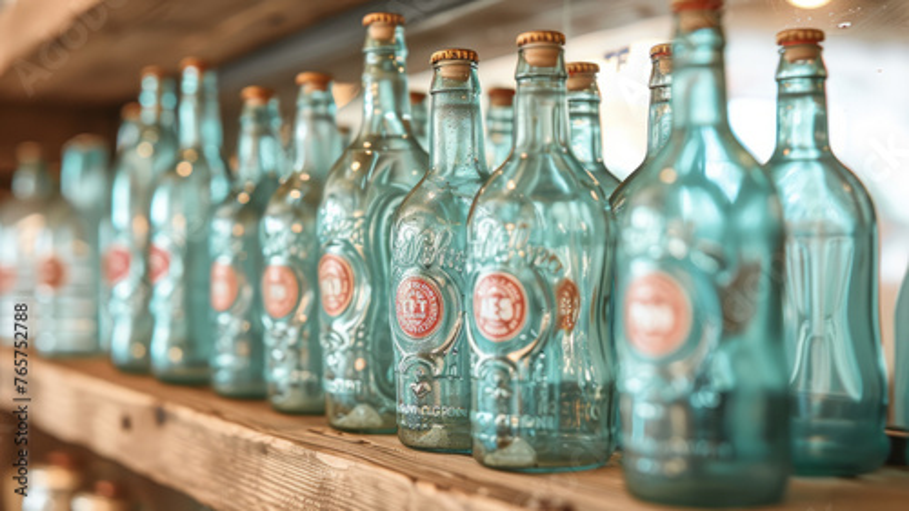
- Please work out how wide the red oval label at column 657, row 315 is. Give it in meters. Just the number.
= 0.040
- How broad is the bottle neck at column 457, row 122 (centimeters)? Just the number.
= 3.2
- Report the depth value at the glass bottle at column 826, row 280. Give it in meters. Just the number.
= 0.816
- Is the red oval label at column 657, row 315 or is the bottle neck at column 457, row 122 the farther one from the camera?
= bottle neck
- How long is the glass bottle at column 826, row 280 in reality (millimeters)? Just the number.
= 251
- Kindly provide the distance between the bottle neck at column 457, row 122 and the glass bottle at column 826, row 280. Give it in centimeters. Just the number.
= 24.6
